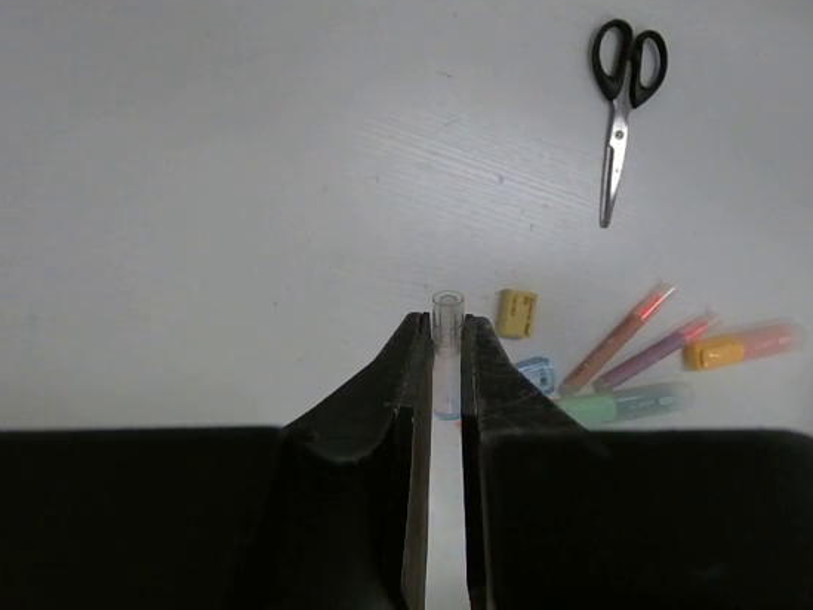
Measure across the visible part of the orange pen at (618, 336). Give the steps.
Physical size ~ 12.1 cm
Edges: (562, 396), (666, 286)
Size in pixels = sqrt((666 - 562)**2 + (396 - 286)**2) = 151 px
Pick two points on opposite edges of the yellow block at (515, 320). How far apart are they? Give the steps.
Physical size ~ 3.2 cm
Edges: (513, 337), (519, 291)
Size in pixels = sqrt((519 - 513)**2 + (337 - 291)**2) = 46 px
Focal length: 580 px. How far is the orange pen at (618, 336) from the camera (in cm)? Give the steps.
Depth = focal length * physical size / size in pixels = 580 * 12.1 / 151 = 46.5 cm
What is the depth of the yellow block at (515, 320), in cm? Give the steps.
Depth = focal length * physical size / size in pixels = 580 * 3.2 / 46 = 40.3 cm
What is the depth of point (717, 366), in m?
0.47
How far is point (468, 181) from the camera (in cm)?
40.5
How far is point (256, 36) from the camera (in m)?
0.36
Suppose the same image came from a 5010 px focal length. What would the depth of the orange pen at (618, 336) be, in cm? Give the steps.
Depth = focal length * physical size / size in pixels = 5010 * 12.1 / 151 = 401.5 cm
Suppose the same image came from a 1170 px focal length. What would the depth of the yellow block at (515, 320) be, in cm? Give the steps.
Depth = focal length * physical size / size in pixels = 1170 * 3.2 / 46 = 81.4 cm
